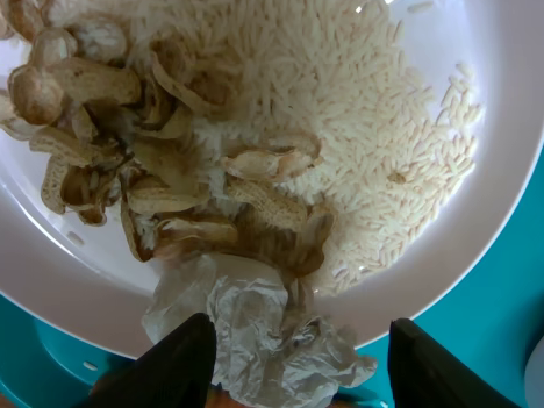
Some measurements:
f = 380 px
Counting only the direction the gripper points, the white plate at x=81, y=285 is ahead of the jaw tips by 3.9 cm.
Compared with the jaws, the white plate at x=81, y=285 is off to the left.
